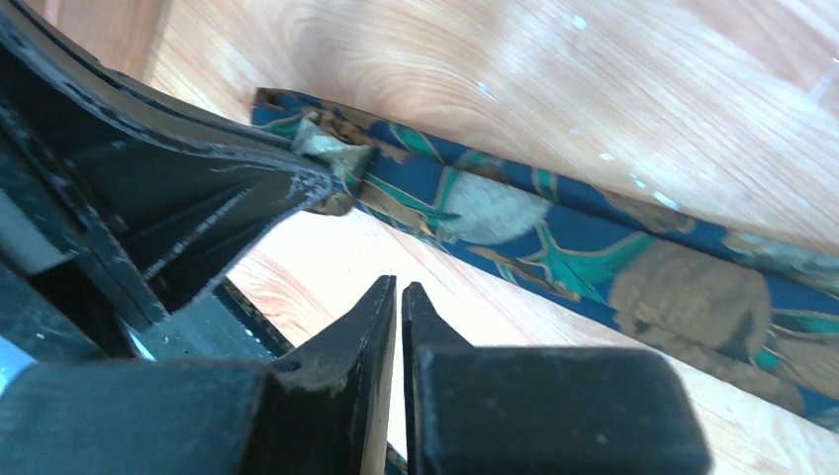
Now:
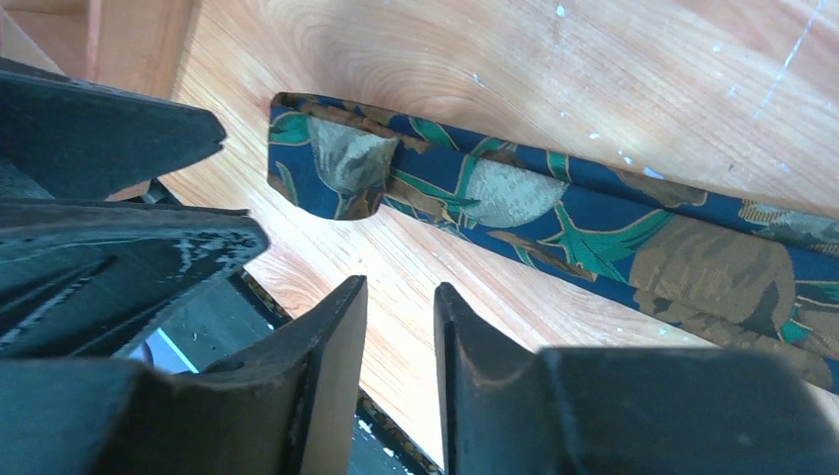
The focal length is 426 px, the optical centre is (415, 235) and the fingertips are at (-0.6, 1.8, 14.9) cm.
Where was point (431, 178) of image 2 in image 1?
[410, 189]
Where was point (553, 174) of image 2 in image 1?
[539, 192]
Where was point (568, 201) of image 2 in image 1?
[551, 220]
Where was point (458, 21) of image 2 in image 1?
[466, 25]
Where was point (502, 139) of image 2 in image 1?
[489, 152]
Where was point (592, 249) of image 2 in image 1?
[573, 270]
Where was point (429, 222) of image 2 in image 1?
[409, 232]
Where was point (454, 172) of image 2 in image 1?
[434, 184]
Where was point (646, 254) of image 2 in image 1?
[626, 277]
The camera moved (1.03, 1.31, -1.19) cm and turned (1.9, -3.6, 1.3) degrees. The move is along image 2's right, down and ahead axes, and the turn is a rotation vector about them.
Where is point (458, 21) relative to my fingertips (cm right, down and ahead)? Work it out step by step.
In image 1: (466, 25)
Lens distortion: small
With the camera's turn undone = (466, 25) rotated by (-1.9, 3.6, -1.3) degrees = (488, 39)
Disparity in x = 488 − 458 = 30 px
Pixels from centre = 488 − 415 = 73 px
Depth = (focal length × move right − pixels from centre × move ahead) / disparity = (426 × 1.03 − 73 × (-1.19)) / 30 = (438.78 − (-86.87)) / 30 = 525.65 / 30 = 17.5 cm
Right of the camera = (x − centre x) × depth / focal length = (458 − 415) × 17.5 / 426 = 1.8 cm
Down from the camera = (y − centre y) × depth / focal length = (21 − 235) × 17.5 / 426 = -8.8 cm
From the fingertips = (right, down, depth) − fingertips = (1.8, -8.8, 17.5) − (-0.6, 1.8, 14.9) = (2.4, -10.6, 2.6) cm
Would the fingertips close on that exact spot? no
